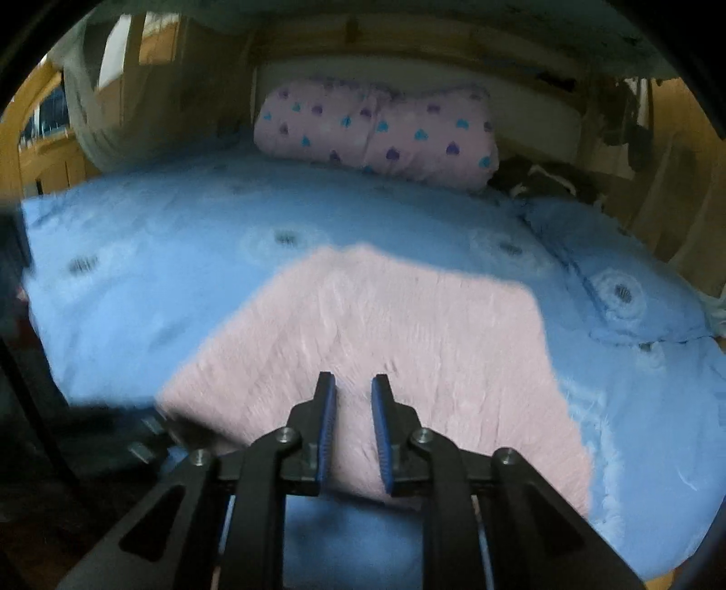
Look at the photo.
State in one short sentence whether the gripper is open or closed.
The gripper is partly open, with a gap between its jaws.
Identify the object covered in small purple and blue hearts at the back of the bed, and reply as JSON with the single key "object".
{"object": "pillow"}
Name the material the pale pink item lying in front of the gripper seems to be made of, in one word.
Fabric
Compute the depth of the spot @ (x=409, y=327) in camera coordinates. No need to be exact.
184 millimeters
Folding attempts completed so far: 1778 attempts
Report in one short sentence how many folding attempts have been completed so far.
1778 folding attempts have been completed so far.
